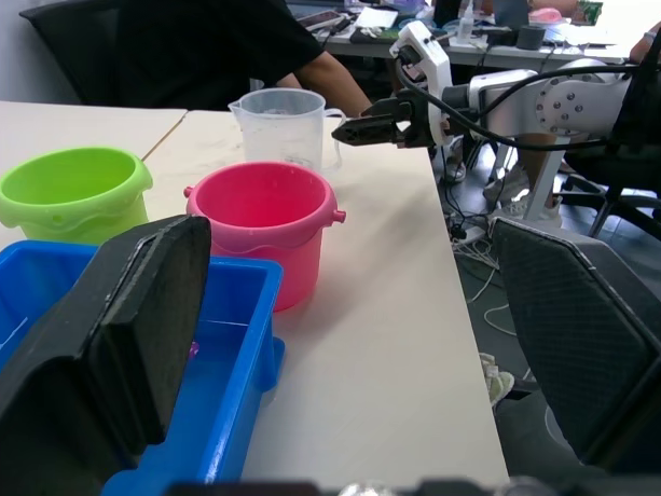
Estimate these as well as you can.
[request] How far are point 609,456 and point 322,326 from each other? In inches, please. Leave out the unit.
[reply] 10.4
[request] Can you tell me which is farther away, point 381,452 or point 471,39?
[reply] point 471,39
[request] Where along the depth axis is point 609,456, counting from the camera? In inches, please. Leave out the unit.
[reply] 2.6
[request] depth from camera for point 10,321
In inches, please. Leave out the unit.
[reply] 10.9
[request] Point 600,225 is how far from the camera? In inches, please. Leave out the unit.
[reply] 57.4
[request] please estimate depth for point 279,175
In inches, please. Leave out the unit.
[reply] 13.8
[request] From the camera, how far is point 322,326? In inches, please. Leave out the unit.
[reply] 12.7
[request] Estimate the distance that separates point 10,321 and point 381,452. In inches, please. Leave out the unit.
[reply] 10.0
